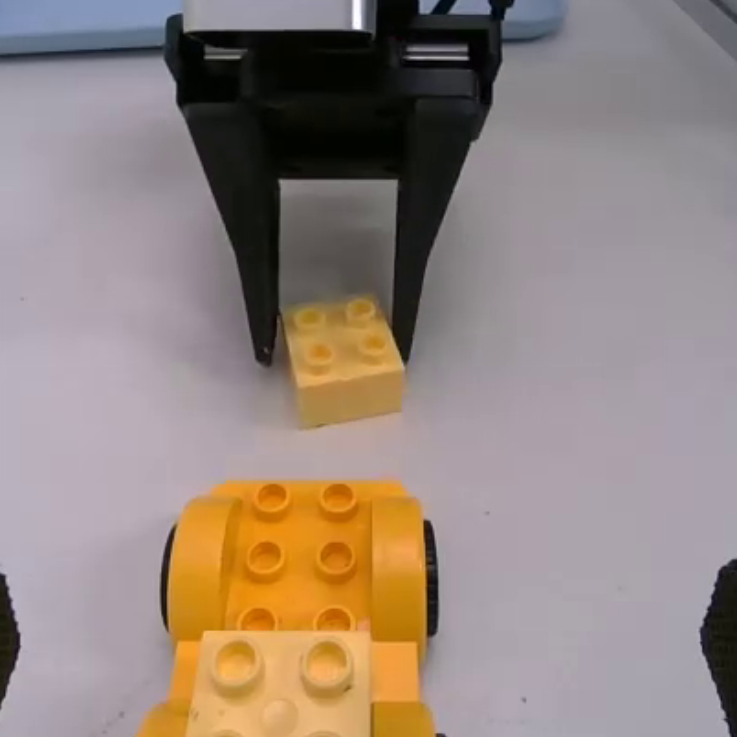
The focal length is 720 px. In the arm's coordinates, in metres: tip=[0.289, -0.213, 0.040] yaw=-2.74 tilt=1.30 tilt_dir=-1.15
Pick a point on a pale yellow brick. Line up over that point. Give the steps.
Pale yellow brick: at (279, 715)
Where the gripper would land: (380, 723)
Gap right in the picture ≈ -0.017 m
Gap up in the picture ≈ 0.001 m
Picture right, in the arm's axes = (cos(yaw), sin(yaw)) = (cos(-2.74), sin(-2.74)) = (-0.920, -0.391)
Picture up, in the arm's axes = (-sin(yaw), cos(yaw)) = (0.391, -0.920)
Move = gap right × picture right + gap up × picture up = -0.017 × (-0.920, -0.391) + 0.001 × (0.391, -0.920) = (0.016, 0.006) m
Target = tip + move = (0.289, -0.213) + (0.016, 0.006) = (0.305, -0.207) m
Length of the move = √(0.016² + 0.006²) = 0.017 m
Lined up to begin with (within 0.02 m)? 0.017 < 0.02, so yes
